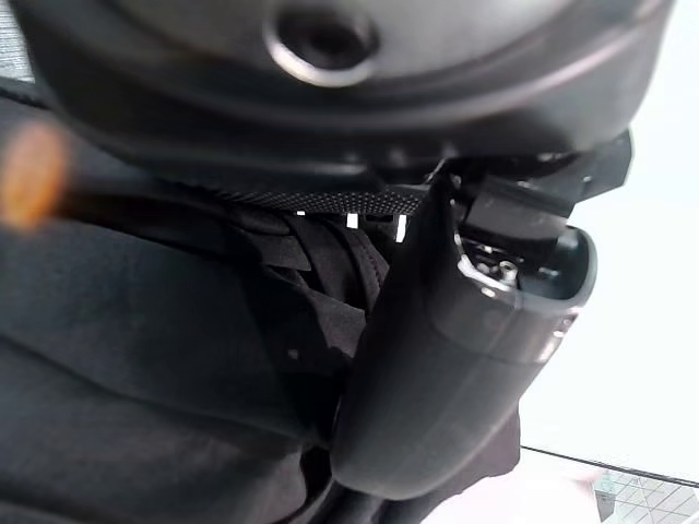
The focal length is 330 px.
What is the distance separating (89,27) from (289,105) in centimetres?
2.7

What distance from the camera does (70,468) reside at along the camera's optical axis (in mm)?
67

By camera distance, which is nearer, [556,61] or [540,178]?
[556,61]

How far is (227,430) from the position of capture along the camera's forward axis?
0.275 ft

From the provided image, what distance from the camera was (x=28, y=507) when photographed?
0.06 m

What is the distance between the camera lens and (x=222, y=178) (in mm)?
63

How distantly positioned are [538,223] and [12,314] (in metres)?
0.11

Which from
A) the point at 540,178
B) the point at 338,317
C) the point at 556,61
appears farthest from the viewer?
the point at 338,317

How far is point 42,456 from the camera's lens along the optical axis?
0.215 feet

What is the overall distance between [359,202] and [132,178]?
0.189 ft

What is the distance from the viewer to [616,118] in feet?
0.16

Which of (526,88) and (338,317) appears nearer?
(526,88)

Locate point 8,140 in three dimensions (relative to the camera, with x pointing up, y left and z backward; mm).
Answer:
(34, 89, -81)

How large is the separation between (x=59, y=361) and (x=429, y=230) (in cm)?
8.6

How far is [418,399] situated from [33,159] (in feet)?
0.36

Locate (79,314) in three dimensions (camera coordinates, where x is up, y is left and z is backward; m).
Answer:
(-0.009, 0.066, -0.076)

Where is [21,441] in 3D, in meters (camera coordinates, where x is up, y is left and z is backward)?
(-0.033, 0.069, -0.065)

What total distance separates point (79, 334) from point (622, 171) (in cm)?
11.9

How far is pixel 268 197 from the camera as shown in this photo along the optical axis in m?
0.09

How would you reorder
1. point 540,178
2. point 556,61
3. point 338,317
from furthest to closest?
point 338,317 → point 540,178 → point 556,61

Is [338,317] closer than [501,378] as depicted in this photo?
No

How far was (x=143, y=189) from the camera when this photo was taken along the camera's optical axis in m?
0.08

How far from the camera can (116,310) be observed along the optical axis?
79 mm
